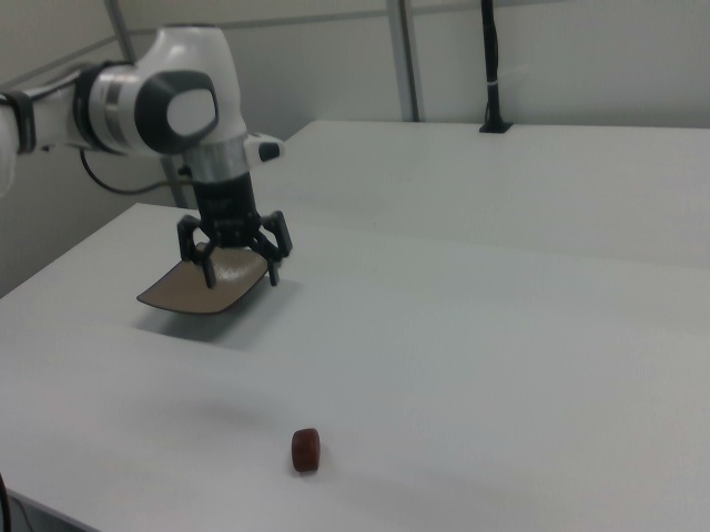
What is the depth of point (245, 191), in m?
0.868
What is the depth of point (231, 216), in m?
0.865
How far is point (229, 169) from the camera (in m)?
0.833
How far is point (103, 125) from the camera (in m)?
0.738
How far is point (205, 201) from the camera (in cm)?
85.8
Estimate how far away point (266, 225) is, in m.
0.898
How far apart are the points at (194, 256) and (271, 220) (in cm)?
13.0
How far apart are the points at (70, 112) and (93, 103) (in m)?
0.036
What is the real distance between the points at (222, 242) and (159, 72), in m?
0.257
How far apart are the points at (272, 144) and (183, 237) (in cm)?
17.8
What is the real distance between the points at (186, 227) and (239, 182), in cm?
10.8
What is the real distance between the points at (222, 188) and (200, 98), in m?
0.134
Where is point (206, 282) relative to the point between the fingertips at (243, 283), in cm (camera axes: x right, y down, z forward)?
-5.0, -0.2, -0.7
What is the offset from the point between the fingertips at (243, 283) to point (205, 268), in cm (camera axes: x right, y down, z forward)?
-5.0, -2.0, -1.7
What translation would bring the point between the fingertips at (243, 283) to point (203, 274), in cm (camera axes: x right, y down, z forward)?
-5.5, -1.3, -0.7
